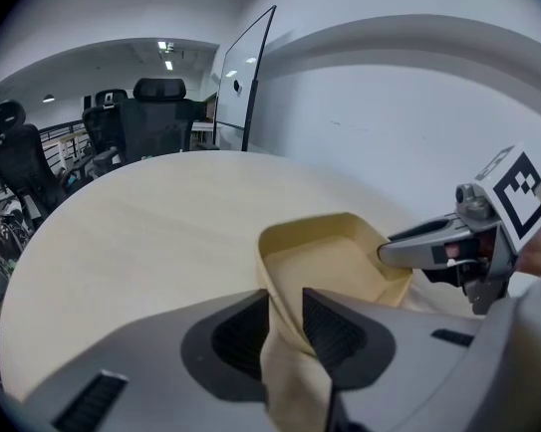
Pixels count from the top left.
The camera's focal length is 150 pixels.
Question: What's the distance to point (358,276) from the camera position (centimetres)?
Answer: about 14 centimetres

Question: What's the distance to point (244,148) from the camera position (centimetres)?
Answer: about 95 centimetres

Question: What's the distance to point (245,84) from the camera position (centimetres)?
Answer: about 82 centimetres

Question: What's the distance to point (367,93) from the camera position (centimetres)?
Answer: about 51 centimetres

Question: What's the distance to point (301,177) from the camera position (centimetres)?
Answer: about 50 centimetres

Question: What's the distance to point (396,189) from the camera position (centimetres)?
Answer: about 50 centimetres

